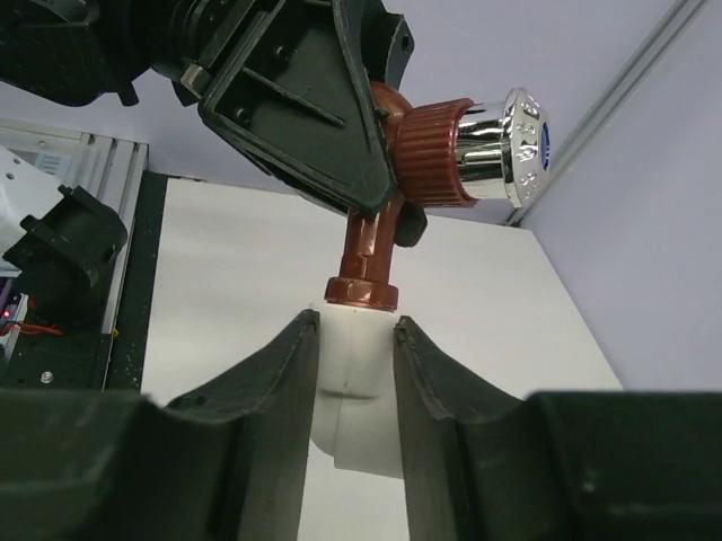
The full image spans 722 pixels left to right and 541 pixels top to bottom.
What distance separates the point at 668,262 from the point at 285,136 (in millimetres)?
685

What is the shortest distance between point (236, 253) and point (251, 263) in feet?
0.083

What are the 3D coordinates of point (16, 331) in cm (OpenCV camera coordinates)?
(-34.4, 6.1, 43.3)

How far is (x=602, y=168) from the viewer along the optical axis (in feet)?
2.516

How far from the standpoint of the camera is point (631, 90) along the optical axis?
0.724 meters

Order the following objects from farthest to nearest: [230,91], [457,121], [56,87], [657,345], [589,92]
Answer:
[589,92], [657,345], [56,87], [230,91], [457,121]

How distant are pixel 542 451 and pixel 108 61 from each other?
27.7cm

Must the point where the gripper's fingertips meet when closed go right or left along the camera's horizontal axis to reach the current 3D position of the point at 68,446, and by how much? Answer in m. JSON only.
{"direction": "left", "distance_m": 0.018}

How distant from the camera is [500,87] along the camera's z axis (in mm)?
710

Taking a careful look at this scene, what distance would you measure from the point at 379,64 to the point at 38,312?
16.51 inches

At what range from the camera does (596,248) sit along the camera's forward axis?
0.770 metres

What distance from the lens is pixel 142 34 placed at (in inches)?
9.30

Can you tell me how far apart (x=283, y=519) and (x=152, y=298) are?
19.35 inches

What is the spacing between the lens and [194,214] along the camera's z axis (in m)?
0.622

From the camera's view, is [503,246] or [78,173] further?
[503,246]

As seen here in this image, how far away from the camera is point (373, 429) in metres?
0.142

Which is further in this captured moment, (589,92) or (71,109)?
(589,92)

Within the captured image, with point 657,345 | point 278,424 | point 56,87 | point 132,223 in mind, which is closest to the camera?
point 278,424

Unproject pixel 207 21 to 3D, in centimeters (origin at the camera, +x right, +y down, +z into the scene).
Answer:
(-7.2, -11.5, 20.2)

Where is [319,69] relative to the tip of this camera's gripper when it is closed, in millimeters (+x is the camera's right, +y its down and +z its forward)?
(-14, -95, 19)

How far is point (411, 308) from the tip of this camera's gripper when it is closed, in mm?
504

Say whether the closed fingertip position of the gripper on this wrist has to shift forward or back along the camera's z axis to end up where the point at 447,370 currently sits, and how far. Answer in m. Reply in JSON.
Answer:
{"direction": "back", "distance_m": 0.054}

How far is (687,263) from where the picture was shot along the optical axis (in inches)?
24.58

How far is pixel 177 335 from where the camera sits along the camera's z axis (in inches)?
19.54

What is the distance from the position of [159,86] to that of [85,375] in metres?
0.408

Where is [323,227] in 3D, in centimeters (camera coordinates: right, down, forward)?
(-6.2, -6.7, 69.5)
